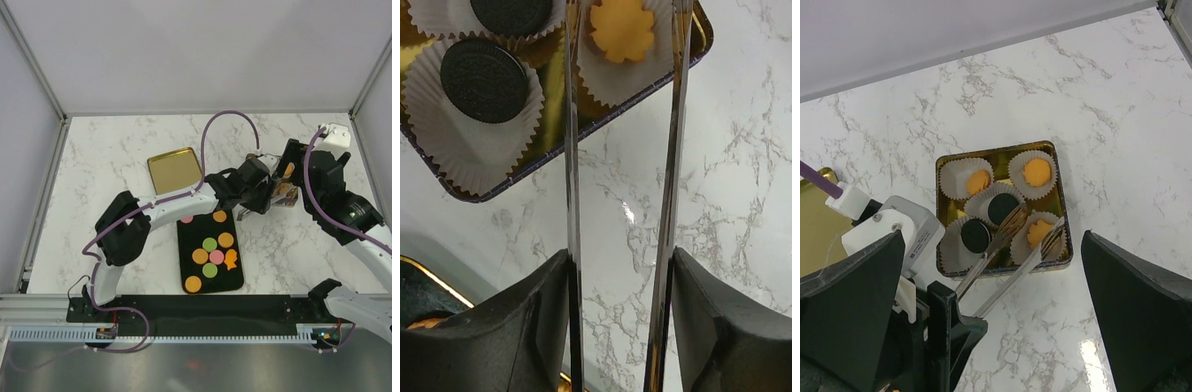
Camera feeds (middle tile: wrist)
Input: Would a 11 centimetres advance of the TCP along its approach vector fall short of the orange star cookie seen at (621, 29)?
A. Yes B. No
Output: A
